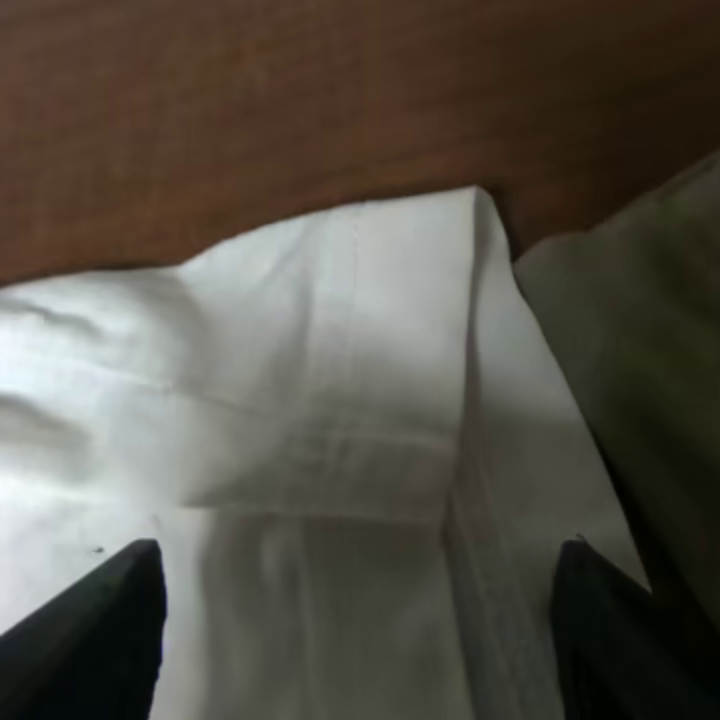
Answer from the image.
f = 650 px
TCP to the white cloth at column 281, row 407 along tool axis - 0.03 meters.
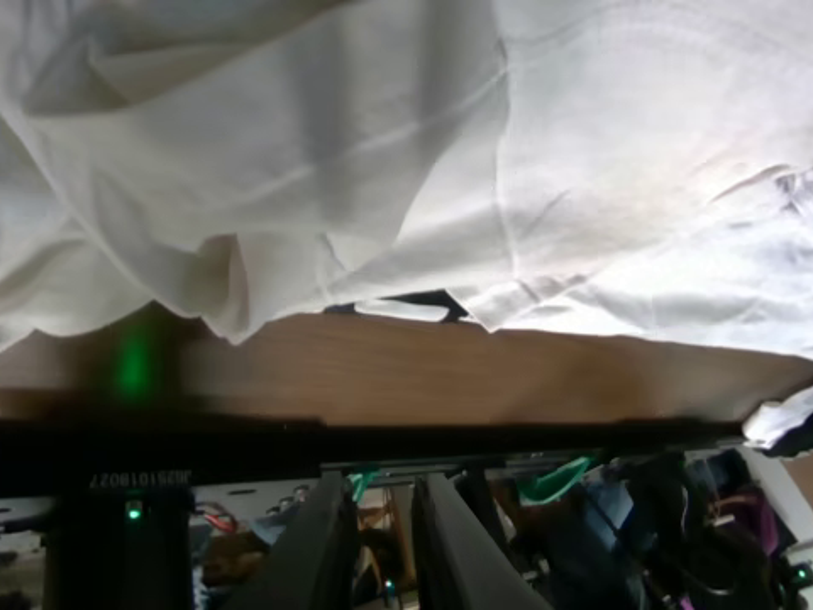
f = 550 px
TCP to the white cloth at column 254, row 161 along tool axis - 0.02 meters.
